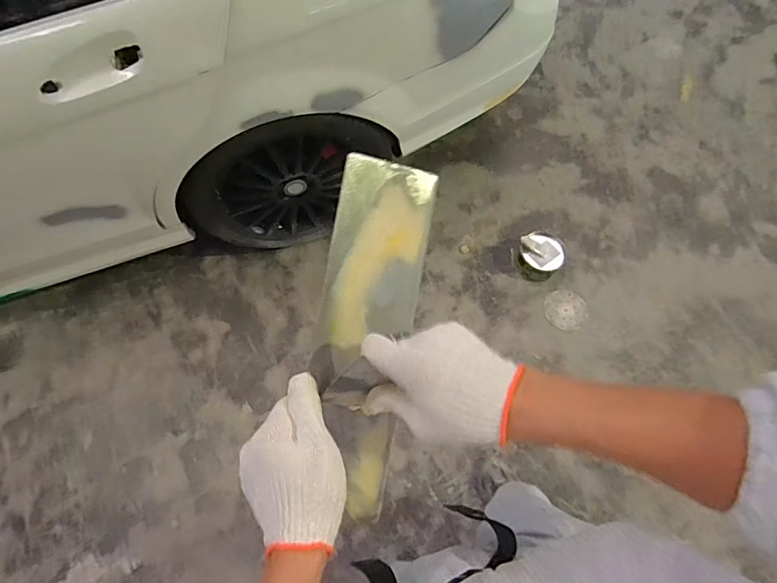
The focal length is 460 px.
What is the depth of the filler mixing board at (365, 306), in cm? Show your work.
Edges: (411, 168), (350, 517)
Real span ≈ 33.9 cm
Span in the image = √((411 - 350)² + (517 - 168)²) = 354 px
Depth = focal length × real span / span in the image = 460 × 33.9 / 354 = 44.1 cm
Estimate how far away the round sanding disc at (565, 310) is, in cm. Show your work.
Edges: (543, 310), (587, 310)
Real span ≈ 14.9 cm
Span in the image = 587 - 543 = 44 px
Depth = focal length × real span / span in the image = 460 × 14.9 / 44 = 155.8 cm
